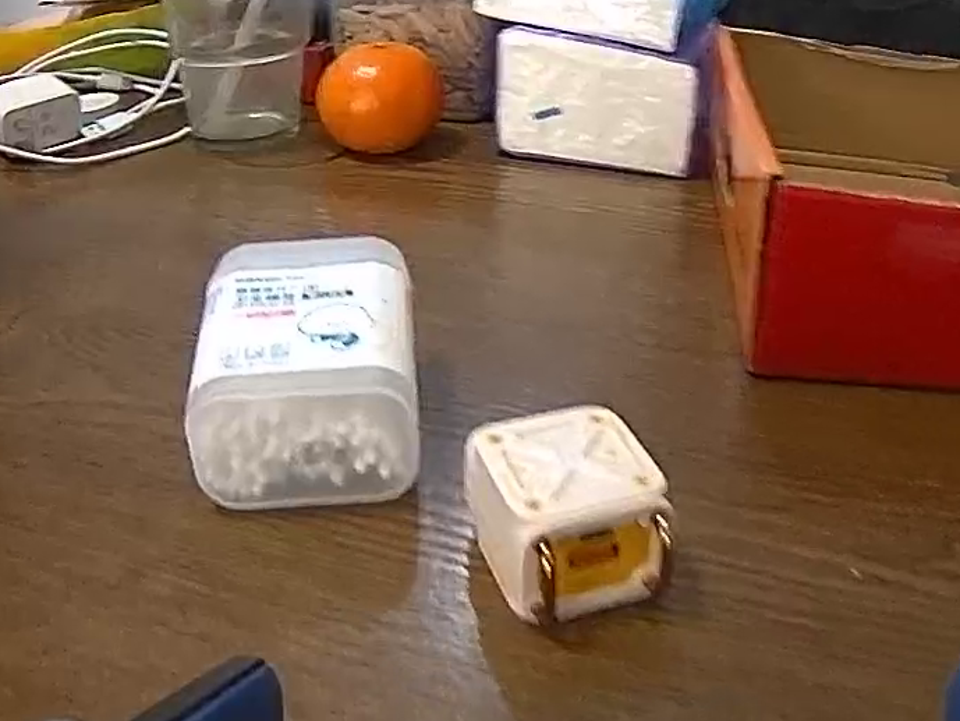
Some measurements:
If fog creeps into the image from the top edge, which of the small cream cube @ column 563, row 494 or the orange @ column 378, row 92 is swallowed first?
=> The orange
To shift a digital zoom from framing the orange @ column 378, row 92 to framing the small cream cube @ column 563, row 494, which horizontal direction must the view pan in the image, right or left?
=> Right
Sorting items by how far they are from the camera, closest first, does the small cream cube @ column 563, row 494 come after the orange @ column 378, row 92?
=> No
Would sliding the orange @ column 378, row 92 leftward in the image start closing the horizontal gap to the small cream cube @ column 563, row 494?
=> No
